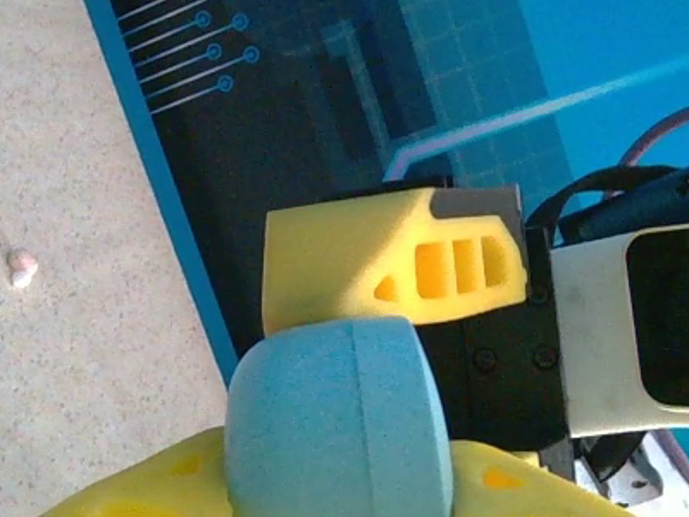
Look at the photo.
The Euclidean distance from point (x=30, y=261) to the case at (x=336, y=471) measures 46.8 cm.
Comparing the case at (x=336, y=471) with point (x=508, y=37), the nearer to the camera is the case at (x=336, y=471).
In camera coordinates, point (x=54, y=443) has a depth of 47.0 cm.
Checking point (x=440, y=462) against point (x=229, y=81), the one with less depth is point (x=440, y=462).
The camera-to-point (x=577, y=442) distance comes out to 25.4 cm.
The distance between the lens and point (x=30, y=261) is 48.2 cm.
